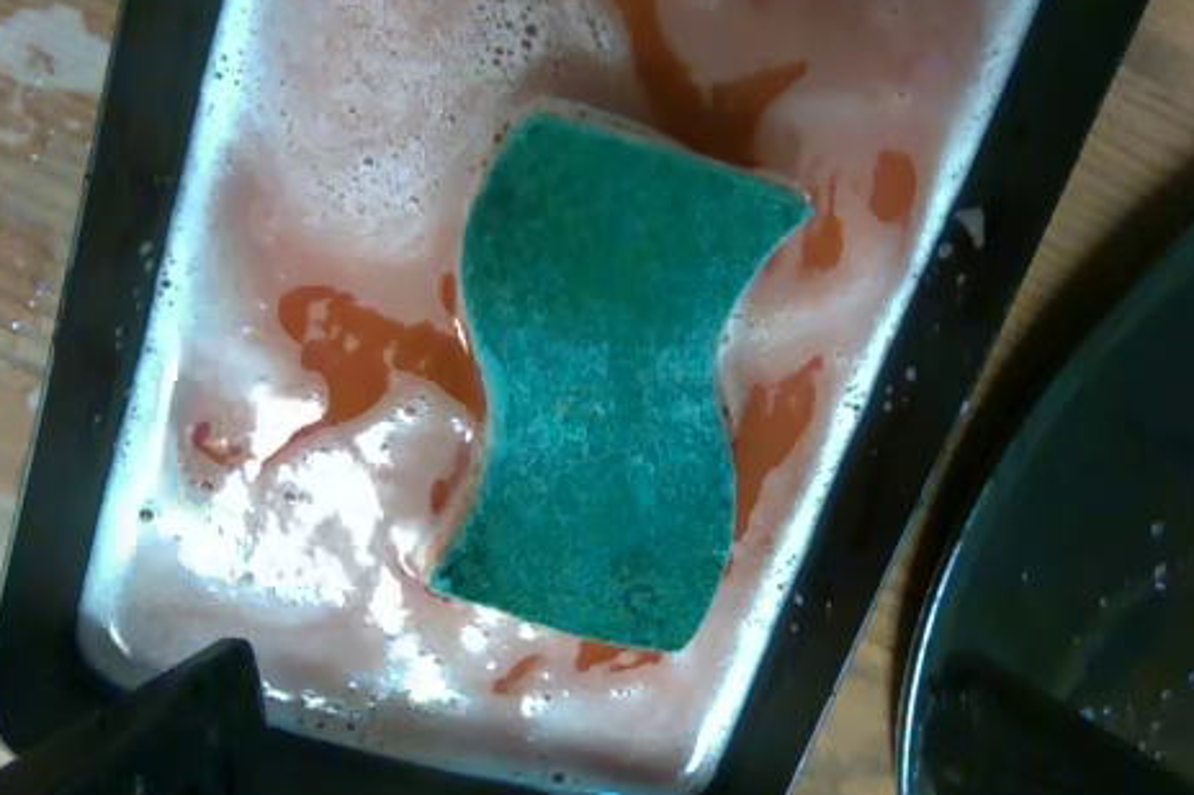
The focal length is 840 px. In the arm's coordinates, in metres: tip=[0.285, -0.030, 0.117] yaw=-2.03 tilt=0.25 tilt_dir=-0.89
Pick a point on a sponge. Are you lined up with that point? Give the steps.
Sponge: pixel (611, 405)
Going straight down, the gripper lands at: (547, 455)
Offset right in the picture: about 0.013 m
Offset up in the picture: about 0.011 m
Picture right, in the arm's axes = (cos(yaw), sin(yaw)) = (cos(-2.03), sin(-2.03)) = (-0.443, -0.896)
Picture up, in the arm's axes = (-sin(yaw), cos(yaw)) = (0.896, -0.443)
Move = offset right * picture right + offset up * picture up = 0.013 * (-0.443, -0.896) + 0.011 * (0.896, -0.443) = (0.004, -0.017) m
New position = tip + move = (0.285, -0.030) + (0.004, -0.017) = (0.289, -0.047) m
Distance to move = sqrt(0.004^2 + (-0.017)^2) = 0.017 m
Lined up (within 0.02 m)? 0.017 < 0.02, so yes
